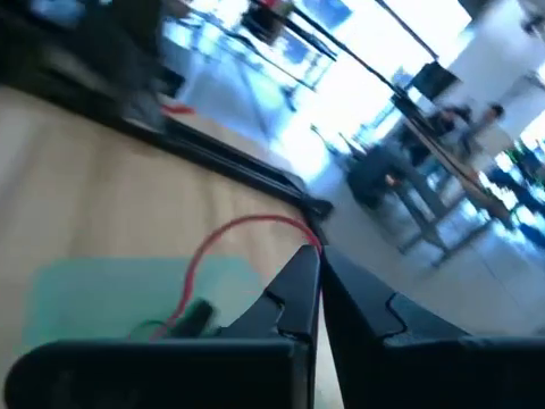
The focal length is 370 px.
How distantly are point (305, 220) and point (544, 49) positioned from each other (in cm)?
473.4

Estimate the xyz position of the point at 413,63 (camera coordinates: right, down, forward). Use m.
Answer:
(1.628, -1.626, 4.152)

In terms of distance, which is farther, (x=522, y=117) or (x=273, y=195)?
(x=522, y=117)

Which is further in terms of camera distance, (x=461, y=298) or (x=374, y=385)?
(x=461, y=298)

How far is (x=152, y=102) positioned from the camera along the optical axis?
550 mm

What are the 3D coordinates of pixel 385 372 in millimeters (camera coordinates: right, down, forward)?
(19, 27, 60)

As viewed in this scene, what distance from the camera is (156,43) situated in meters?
0.45

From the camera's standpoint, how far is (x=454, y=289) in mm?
3437

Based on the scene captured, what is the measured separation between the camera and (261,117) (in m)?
3.50

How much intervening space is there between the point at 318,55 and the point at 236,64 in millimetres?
926

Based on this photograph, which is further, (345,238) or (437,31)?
(437,31)

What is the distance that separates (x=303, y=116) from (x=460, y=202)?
199.8 cm

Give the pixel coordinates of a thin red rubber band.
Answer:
[212,235]

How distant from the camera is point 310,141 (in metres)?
3.97

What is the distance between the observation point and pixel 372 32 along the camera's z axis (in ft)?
13.32

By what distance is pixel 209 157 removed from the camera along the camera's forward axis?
23.07 inches

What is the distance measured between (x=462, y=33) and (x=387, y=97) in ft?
3.49

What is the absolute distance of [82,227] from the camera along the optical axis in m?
0.37
